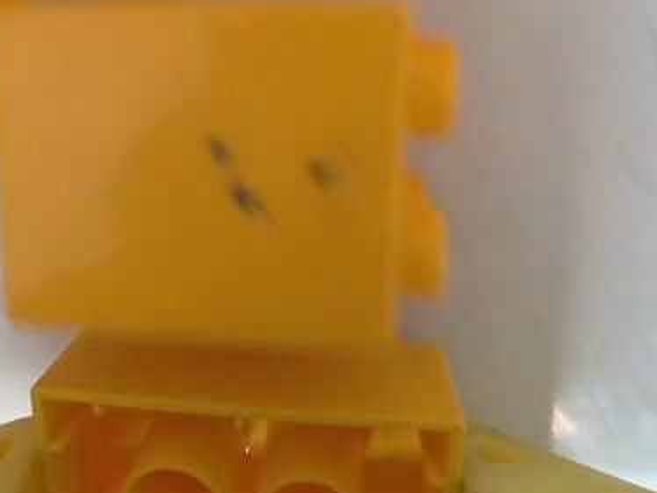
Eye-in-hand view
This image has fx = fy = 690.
The depth of the yellow lego at x=248, y=395 is 7.6 cm.
Between point x=441, y=328 and point x=30, y=188, the one closer to the camera is point x=30, y=188.
The z-distance from the camera to point x=92, y=423 is 8.2 cm.
